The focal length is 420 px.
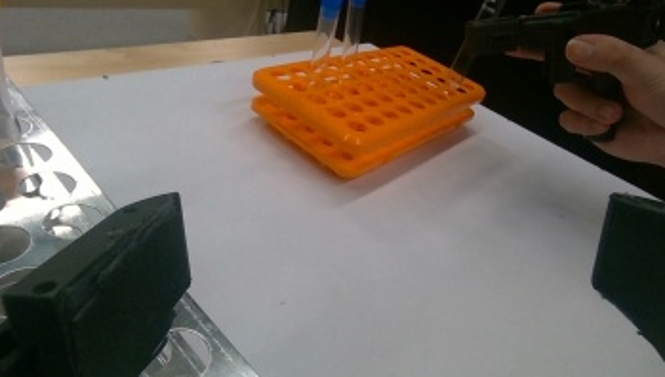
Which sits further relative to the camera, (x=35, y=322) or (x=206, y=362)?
(x=206, y=362)

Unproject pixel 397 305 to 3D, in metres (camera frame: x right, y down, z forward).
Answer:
(0.040, 0.073, 0.253)

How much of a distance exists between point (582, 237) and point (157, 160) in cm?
36.1

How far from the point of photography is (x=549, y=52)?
1.032ft

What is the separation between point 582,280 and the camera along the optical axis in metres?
0.310

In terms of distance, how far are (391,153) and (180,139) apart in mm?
175

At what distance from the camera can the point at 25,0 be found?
1300 millimetres

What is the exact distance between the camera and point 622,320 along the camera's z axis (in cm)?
28.4

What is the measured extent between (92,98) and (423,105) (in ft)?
0.943

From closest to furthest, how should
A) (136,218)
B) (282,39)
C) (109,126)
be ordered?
(136,218) < (109,126) < (282,39)

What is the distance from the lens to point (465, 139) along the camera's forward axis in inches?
18.15

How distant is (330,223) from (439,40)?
105.8 centimetres

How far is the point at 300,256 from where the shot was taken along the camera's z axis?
0.268 m

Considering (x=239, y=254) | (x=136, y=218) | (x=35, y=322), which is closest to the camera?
(x=35, y=322)

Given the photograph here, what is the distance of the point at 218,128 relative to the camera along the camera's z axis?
14.27 inches

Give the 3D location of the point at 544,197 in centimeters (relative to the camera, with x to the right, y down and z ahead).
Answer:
(20.9, 0.8, 40.1)

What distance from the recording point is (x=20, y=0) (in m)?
1.291

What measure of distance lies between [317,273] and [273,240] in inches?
1.46

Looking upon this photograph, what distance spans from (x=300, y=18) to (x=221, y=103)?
1.204m

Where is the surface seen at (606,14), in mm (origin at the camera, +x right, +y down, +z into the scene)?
(194, -123, 286)

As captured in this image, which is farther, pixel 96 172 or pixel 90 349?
pixel 96 172

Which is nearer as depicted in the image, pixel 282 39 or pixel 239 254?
pixel 239 254

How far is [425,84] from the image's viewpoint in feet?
1.400
